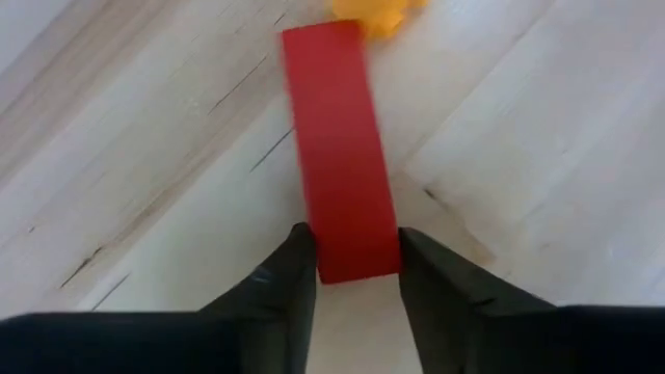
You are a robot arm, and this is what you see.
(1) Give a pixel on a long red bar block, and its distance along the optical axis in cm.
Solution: [341, 156], 9.5 cm
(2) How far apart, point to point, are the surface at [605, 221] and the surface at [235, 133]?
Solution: About 11.6 cm.
